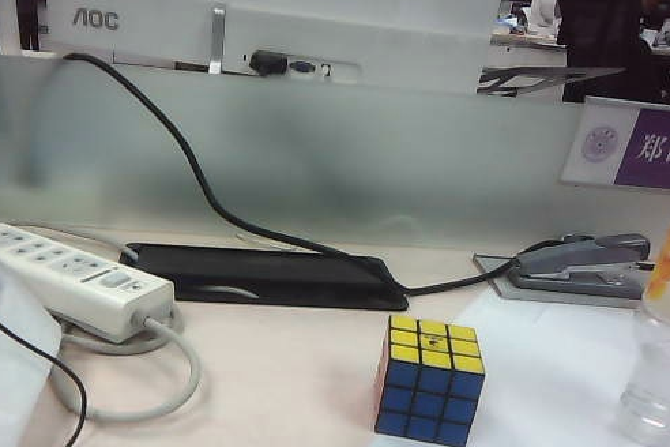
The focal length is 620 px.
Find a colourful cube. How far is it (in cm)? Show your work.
Pixel: (431, 370)
Endpoints: (419, 439), (440, 324)
Size in pixels = sqrt((440 - 419)^2 + (439 - 324)^2) = 117 px
Actual size ≈ 7.6 cm
Depth = focal length * actual size / size in pixels = 620 * 7.6 / 117 = 40.3 cm
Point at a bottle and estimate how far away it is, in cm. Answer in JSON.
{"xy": [651, 402], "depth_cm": 40.1}
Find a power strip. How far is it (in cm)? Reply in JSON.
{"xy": [104, 295], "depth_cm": 43.5}
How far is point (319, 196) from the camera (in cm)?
64.9
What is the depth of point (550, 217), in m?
0.672
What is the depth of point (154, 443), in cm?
36.9
